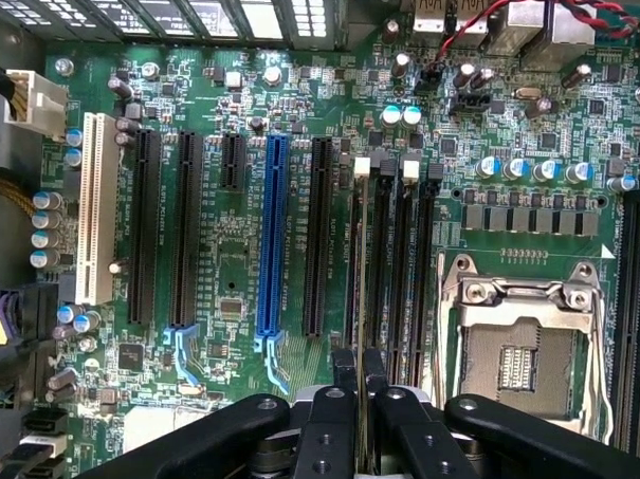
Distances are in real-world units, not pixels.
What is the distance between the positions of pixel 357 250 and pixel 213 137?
0.280 ft

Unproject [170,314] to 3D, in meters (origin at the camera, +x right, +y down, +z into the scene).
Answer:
(-0.067, 0.034, 0.187)

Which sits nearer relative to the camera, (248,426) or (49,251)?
(248,426)

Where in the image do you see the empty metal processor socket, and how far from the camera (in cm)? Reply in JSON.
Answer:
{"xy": [519, 344], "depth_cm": 18.8}

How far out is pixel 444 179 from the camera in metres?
0.19

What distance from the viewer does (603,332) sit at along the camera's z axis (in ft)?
0.62

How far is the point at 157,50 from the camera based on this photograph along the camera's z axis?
197 millimetres

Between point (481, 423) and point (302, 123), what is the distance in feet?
0.48

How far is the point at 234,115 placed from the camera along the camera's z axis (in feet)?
0.64

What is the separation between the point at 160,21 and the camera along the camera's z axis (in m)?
0.18

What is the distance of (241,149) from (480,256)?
0.393ft

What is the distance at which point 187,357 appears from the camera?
19.5 centimetres

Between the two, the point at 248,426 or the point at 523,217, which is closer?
the point at 248,426

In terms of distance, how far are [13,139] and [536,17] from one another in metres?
0.23

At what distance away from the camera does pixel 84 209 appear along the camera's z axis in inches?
7.21

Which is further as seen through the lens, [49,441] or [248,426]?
[49,441]

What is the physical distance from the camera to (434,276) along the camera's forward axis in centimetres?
19.1

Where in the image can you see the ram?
[361, 286]

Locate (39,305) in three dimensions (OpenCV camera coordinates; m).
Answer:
(-0.126, 0.030, 0.186)
